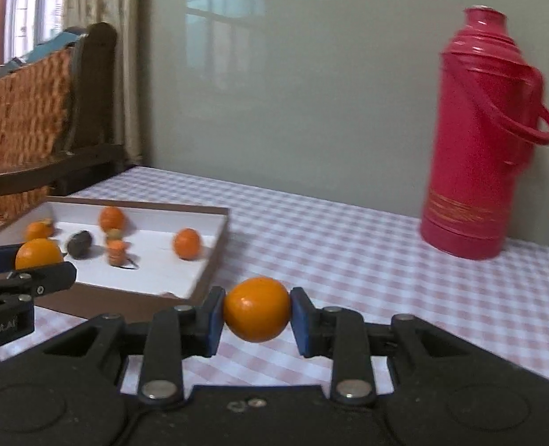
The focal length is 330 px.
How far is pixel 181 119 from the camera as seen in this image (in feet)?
2.50

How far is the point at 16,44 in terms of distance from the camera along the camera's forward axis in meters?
1.32

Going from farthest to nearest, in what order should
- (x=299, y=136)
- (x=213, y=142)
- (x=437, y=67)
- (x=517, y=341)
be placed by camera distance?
(x=213, y=142) → (x=299, y=136) → (x=437, y=67) → (x=517, y=341)

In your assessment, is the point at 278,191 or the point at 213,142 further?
the point at 213,142

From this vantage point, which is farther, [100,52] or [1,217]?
[1,217]

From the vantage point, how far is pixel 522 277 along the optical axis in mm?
371

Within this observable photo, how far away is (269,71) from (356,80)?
0.18 meters

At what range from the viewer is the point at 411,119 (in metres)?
0.54

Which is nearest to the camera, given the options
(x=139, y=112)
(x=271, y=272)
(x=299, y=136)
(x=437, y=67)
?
(x=271, y=272)

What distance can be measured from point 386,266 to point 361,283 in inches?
2.32

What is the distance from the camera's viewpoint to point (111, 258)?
0.37 metres

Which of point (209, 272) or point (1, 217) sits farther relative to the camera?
point (1, 217)

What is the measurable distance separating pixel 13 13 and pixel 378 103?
84.47 inches

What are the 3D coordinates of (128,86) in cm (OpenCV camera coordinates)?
(-37.0, -34.9, 73.6)

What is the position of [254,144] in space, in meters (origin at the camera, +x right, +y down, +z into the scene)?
(-0.043, -0.168, 0.697)

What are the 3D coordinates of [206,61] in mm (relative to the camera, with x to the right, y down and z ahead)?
(-152, -368, 676)

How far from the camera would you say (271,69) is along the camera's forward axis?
0.62 m

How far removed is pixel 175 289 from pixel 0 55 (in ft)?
6.79

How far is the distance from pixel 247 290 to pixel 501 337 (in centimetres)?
30.3

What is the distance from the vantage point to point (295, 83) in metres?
0.61

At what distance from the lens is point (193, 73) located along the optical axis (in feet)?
2.30

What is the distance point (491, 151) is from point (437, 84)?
19.3cm

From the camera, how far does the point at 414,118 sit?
0.53 metres
